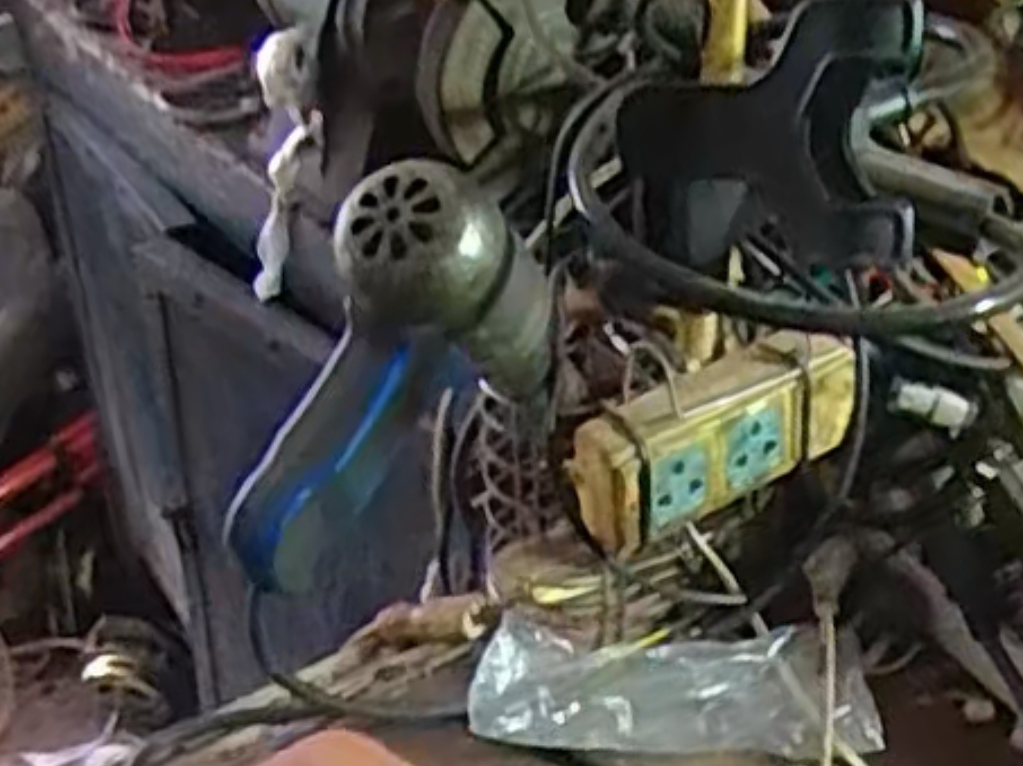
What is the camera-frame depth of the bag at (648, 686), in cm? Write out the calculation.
Edge pixels: (470, 680), (875, 704)
Physical size across the line of sight ≈ 17.9 cm
Size in the image = √((875 - 470)² + (704 - 680)²) = 406 px
Focal length ≈ 1340 px
Distance = focal length × physical size / size in the image = 1340 × 17.9 / 406 = 59.1 cm
